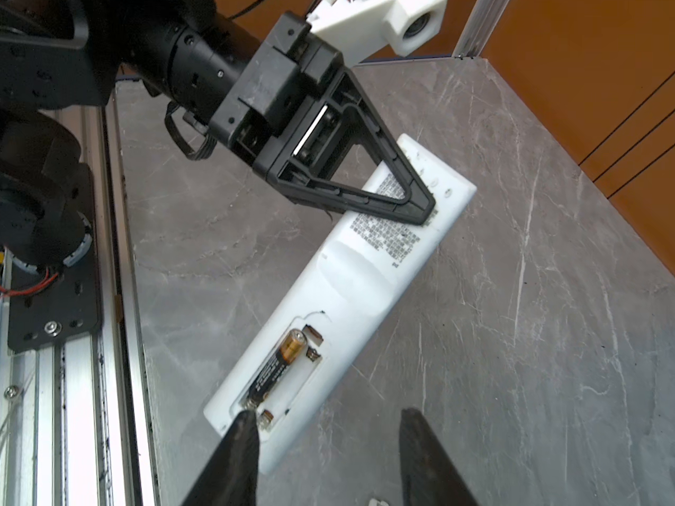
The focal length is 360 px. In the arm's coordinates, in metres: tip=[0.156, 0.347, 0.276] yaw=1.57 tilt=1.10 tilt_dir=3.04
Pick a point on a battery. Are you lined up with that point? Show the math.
Battery: at (274, 370)
Where the gripper would land if it went straight down: (290, 460)
Error right in the picture ≈ -0.013 m
Error up in the picture ≈ 0.037 m
Picture right, in the arm's axes = (cos(yaw), sin(yaw)) = (cos(1.57), sin(1.57)) = (0.001, 1.000)
Picture up, in the arm's axes = (-sin(yaw), cos(yaw)) = (-1.000, 0.001)
Move = error right × picture right + error up × picture up = -0.013 × (0.001, 1.000) + 0.037 × (-1.000, 0.001) = (-0.037, -0.013) m
Target = tip + move = (0.156, 0.347) + (-0.037, -0.013) = (0.119, 0.334) m
Distance to move = √((-0.037)² + (-0.013)²) = 0.039 m
Lined up (within 0.02 m)? 0.039 ≥ 0.02, so no
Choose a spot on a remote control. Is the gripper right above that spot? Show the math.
Remote control: at (362, 268)
Where the gripper would land if it went straight down: (290, 460)
Error right in the picture ≈ 0.027 m
Error up in the picture ≈ 0.076 m
Picture right, in the arm's axes = (cos(yaw), sin(yaw)) = (cos(1.57), sin(1.57)) = (0.001, 1.000)
Picture up, in the arm's axes = (-sin(yaw), cos(yaw)) = (-1.000, 0.001)
Move = error right × picture right + error up × picture up = 0.027 × (0.001, 1.000) + 0.076 × (-1.000, 0.001) = (-0.076, 0.027) m
Target = tip + move = (0.156, 0.347) + (-0.076, 0.027) = (0.080, 0.374) m
Distance to move = √((-0.076)² + 0.027²) = 0.081 m
Lined up (within 0.02 m)? 0.081 ≥ 0.02, so no
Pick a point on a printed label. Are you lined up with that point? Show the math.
Printed label: at (389, 229)
Where the gripper would land if it went straight down: (290, 460)
Error right in the picture ≈ 0.039 m
Error up in the picture ≈ 0.091 m
Picture right, in the arm's axes = (cos(yaw), sin(yaw)) = (cos(1.57), sin(1.57)) = (0.001, 1.000)
Picture up, in the arm's axes = (-sin(yaw), cos(yaw)) = (-1.000, 0.001)
Move = error right × picture right + error up × picture up = 0.039 × (0.001, 1.000) + 0.091 × (-1.000, 0.001) = (-0.091, 0.039) m
Target = tip + move = (0.156, 0.347) + (-0.091, 0.039) = (0.065, 0.386) m
Distance to move = √((-0.091)² + 0.039²) = 0.099 m
Lined up (within 0.02 m)? 0.099 ≥ 0.02, so no
